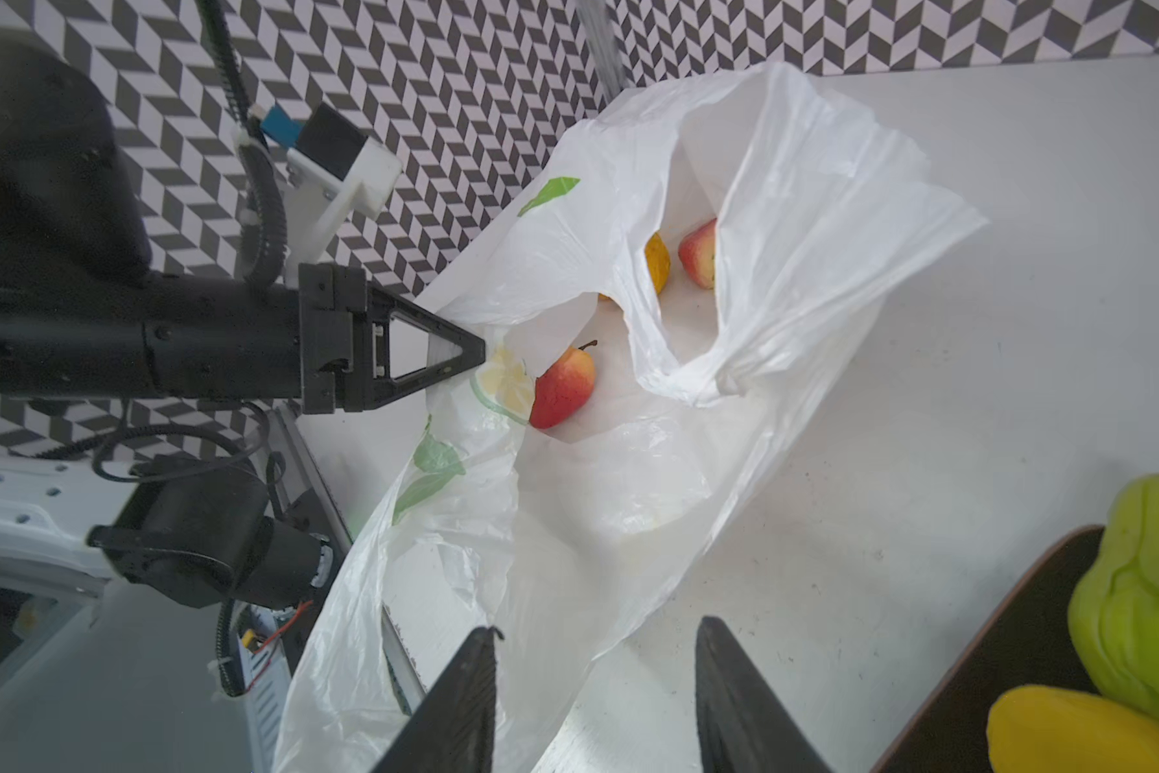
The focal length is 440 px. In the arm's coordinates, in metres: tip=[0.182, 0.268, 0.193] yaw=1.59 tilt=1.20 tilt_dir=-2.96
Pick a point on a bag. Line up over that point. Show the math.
Bag: pixel (790, 196)
Spot straight below the gripper: (691, 726)
Error right in the picture ≈ 0.085 m
Error up in the picture ≈ 0.130 m
Picture right, in the arm's axes = (cos(yaw), sin(yaw)) = (cos(1.59), sin(1.59)) = (-0.019, 1.000)
Picture up, in the arm's axes = (-sin(yaw), cos(yaw)) = (-1.000, -0.019)
Move = error right · picture right + error up · picture up = 0.085 · (-0.019, 1.000) + 0.130 · (-1.000, -0.019) = (-0.132, 0.083) m
Goal = tip + move = (0.182, 0.268) + (-0.132, 0.083) = (0.050, 0.351) m
Distance to move = √((-0.132)² + 0.083²) = 0.156 m
Lined up to begin with (within 0.02 m)? 0.156 ≥ 0.02, so no
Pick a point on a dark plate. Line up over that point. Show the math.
Dark plate: pixel (992, 642)
Spot straight below the gripper: (691, 726)
Error right in the picture ≈ 0.137 m
Error up in the picture ≈ 0.025 m
Picture right, in the arm's axes = (cos(yaw), sin(yaw)) = (cos(1.59), sin(1.59)) = (-0.019, 1.000)
Picture up, in the arm's axes = (-sin(yaw), cos(yaw)) = (-1.000, -0.019)
Move = error right · picture right + error up · picture up = 0.137 · (-0.019, 1.000) + 0.025 · (-1.000, -0.019) = (-0.028, 0.137) m
Goal = tip + move = (0.182, 0.268) + (-0.028, 0.137) = (0.154, 0.405) m
Distance to move = √((-0.028)² + 0.137²) = 0.140 m
Lined up to begin with (within 0.02 m)? 0.140 ≥ 0.02, so no
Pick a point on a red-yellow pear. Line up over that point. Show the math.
Red-yellow pear: pixel (564, 389)
Spot straight below the gripper: (691, 726)
Error right in the picture ≈ -0.060 m
Error up in the picture ≈ 0.216 m
Picture right, in the arm's axes = (cos(yaw), sin(yaw)) = (cos(1.59), sin(1.59)) = (-0.019, 1.000)
Picture up, in the arm's axes = (-sin(yaw), cos(yaw)) = (-1.000, -0.019)
Move = error right · picture right + error up · picture up = -0.060 · (-0.019, 1.000) + 0.216 · (-1.000, -0.019) = (-0.215, -0.064) m
Goal = tip + move = (0.182, 0.268) + (-0.215, -0.064) = (-0.033, 0.204) m
Distance to move = √((-0.215)² + (-0.064)²) = 0.224 m
Lined up to begin with (within 0.02 m)? 0.224 ≥ 0.02, so no
